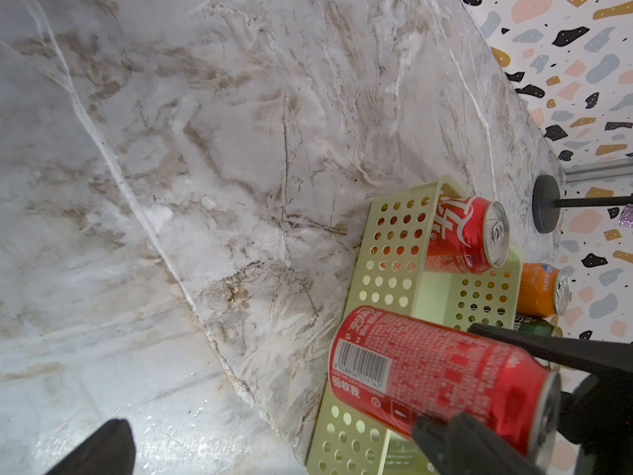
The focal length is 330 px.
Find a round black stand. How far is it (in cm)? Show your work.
Location: (544, 186)
Opposite edges: (544, 233), (547, 175)
Apparent size = √((547 - 544)² + (233 - 175)²) = 58 px
True size ≈ 10.9 cm
Distance from the camera = focal length × true size / apparent size = 330 × 10.9 / 58 = 62.0 cm
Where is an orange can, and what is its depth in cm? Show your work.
Location: (544, 281)
Opposite edges: (540, 317), (548, 264)
Apparent size = √((548 - 540)² + (317 - 264)²) = 54 px
True size ≈ 6.2 cm
Distance from the camera = focal length × true size / apparent size = 330 × 6.2 / 54 = 37.9 cm
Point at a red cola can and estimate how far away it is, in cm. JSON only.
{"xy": [409, 368], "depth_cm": 17.0}
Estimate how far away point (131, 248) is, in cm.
21.7
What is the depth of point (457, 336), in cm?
16.9
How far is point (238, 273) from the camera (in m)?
0.265
